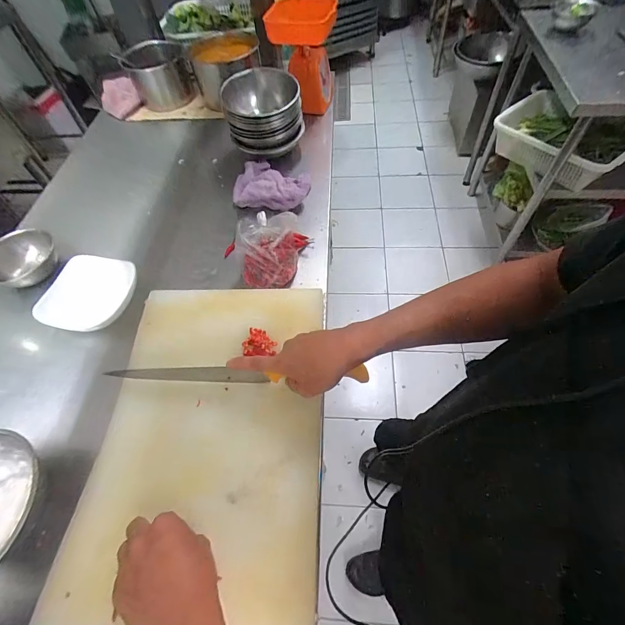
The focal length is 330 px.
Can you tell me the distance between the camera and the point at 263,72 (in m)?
0.74

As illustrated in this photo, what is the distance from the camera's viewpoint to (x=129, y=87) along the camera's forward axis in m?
0.91

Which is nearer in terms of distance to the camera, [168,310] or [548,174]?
[168,310]

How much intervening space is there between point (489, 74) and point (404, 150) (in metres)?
0.68

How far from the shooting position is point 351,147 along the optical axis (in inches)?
89.30

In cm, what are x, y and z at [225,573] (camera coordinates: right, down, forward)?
(-9.5, 28.3, 35.9)

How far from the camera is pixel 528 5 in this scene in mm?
1211

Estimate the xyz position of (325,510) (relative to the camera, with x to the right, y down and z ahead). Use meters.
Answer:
(0.043, 0.666, 1.113)

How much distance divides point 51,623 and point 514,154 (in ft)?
5.45

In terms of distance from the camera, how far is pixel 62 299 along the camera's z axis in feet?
1.86

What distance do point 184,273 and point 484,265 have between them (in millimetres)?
1538

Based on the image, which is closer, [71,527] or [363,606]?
[71,527]

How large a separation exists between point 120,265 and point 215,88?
597 millimetres

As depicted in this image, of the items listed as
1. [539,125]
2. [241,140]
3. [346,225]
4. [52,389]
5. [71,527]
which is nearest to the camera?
[71,527]

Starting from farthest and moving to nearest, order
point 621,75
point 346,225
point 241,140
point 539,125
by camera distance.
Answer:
point 346,225 > point 539,125 > point 621,75 > point 241,140

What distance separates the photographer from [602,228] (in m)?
1.31

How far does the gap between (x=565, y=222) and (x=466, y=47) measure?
1008 mm

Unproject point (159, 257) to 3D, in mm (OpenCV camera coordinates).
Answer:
(-451, -161, 974)

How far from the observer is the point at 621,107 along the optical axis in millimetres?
960

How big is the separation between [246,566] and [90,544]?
198 mm

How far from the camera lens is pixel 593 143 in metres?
1.06

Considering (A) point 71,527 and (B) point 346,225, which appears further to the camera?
(B) point 346,225

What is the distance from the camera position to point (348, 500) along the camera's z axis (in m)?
1.16
